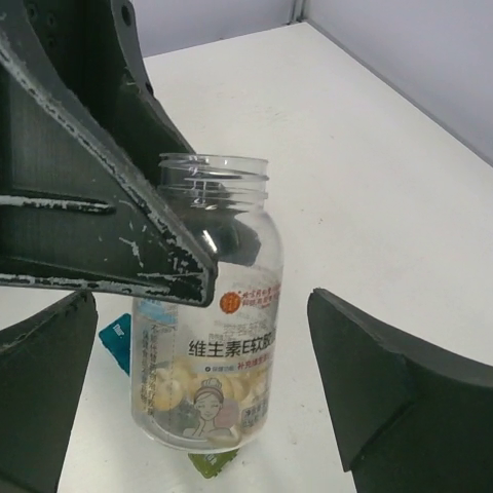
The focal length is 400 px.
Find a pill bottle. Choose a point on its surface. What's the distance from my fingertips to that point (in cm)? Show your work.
Where the fingertips would meet: pixel (203, 296), depth ≈ 14.9 cm
Pill bottle: pixel (201, 362), depth ≈ 11.9 cm
Ahead = object depth - fingertip depth = 11.9 - 14.9 = -3.0 cm
Right of the fingertips ≈ 0.0 cm
Down from the fingertips ≈ 1.6 cm
Total distance = √(ahead² + right² + down²) = √((-3.0)² + 0.0² + 1.6²) = 3.4 cm
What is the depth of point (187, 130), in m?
0.64
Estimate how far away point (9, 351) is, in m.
0.09
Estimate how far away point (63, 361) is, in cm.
11.3
